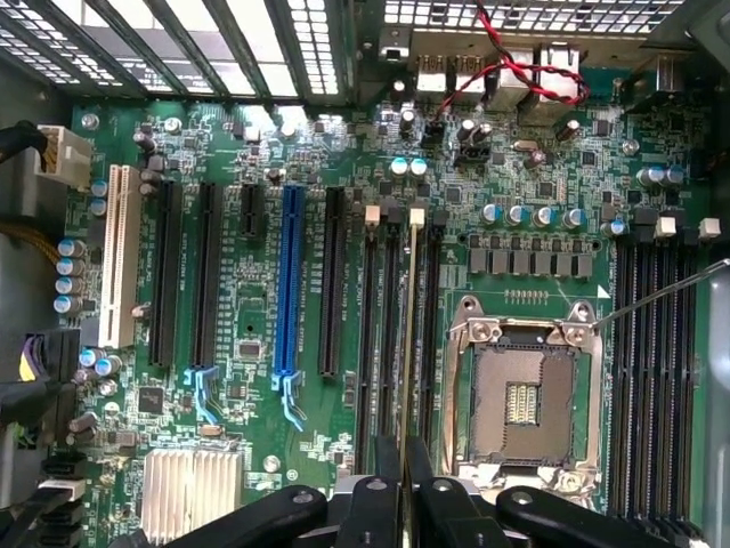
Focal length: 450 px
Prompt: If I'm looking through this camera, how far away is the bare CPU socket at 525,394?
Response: Approximately 220 millimeters

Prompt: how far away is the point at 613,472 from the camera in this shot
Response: Approximately 217 millimeters

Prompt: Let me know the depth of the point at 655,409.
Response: Approximately 219 millimeters

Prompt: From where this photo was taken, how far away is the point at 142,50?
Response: Approximately 181 millimeters

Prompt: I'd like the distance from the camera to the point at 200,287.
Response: Approximately 218 millimeters

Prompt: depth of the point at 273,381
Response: Approximately 210 millimeters

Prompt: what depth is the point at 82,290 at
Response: Approximately 221 millimeters

